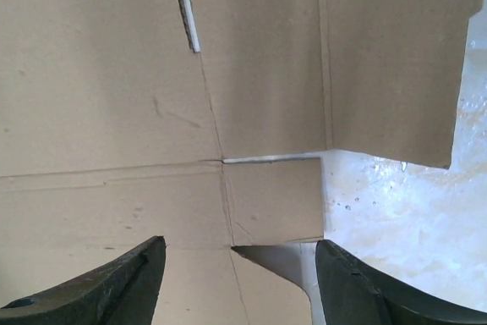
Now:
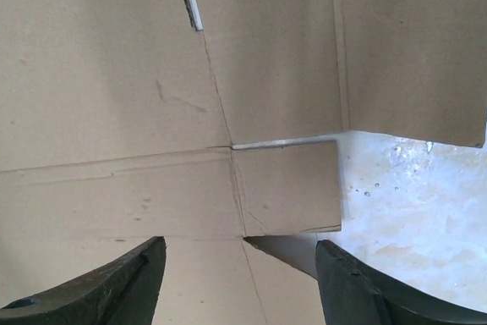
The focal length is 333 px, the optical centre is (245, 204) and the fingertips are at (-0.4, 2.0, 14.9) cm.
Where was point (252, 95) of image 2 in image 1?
[244, 114]
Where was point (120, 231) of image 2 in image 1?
[110, 239]
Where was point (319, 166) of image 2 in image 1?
[304, 181]
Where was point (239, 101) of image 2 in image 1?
[232, 119]
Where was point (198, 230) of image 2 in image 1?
[187, 239]
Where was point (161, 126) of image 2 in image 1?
[156, 139]
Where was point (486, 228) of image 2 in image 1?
[454, 240]
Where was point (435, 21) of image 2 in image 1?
[409, 58]
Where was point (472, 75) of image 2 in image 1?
[440, 105]
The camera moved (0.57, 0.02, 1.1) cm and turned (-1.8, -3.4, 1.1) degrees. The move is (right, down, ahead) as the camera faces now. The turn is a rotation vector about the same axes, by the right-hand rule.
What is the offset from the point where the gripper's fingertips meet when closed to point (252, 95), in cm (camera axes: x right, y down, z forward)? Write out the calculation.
In image 1: (244, 114)
Lens distortion: small
Corrected for the turn = (244, 114) rotated by (1.8, 3.4, -1.1) degrees = (262, 102)
Parallax in x = 262 - 252 = 10 px
Pixels from centre = 262 - 245 = 17 px
Depth = (focal length * move right - pixels from centre * move ahead) / parallax = (333 * 0.57 - 17 * 1.1) / 10 = (189.81 - 18.7) / 10 = 171.11 / 10 = 17.1 cm
Right of the camera = (x - centre x) * depth / focal length = (252 - 245) * 17.1 / 333 = 0.4 cm
Down from the camera = (y - centre y) * depth / focal length = (95 - 204) * 17.1 / 333 = -5.6 cm
From the fingertips = (right, down, depth) - fingertips = (0.4, -5.6, 17.1) - (-0.4, 2.0, 14.9) = (0.8, -7.6, 2.2) cm
If I closed now, would that point be between the fingertips? no
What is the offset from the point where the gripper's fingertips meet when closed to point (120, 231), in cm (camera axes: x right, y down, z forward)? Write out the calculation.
In image 1: (110, 239)
Lens distortion: small
Corrected for the turn = (110, 239) rotated by (1.8, 3.4, -1.1) degrees = (133, 230)
Parallax in x = 133 - 120 = 13 px
Pixels from centre = 133 - 245 = -112 px
Depth = (focal length * move right - pixels from centre * move ahead) / parallax = (333 * 0.57 - (-112) * 1.1) / 13 = (189.81 - (-123.2)) / 13 = 313.01 / 13 = 24.1 cm
Right of the camera = (x - centre x) * depth / focal length = (120 - 245) * 24.1 / 333 = -9.0 cm
Down from the camera = (y - centre y) * depth / focal length = (231 - 204) * 24.1 / 333 = 2.0 cm
From the fingertips = (right, down, depth) - fingertips = (-9.0, 2.0, 24.1) - (-0.4, 2.0, 14.9) = (-8.6, 0.0, 9.2) cm
If I closed now, would that point be between the fingertips? no
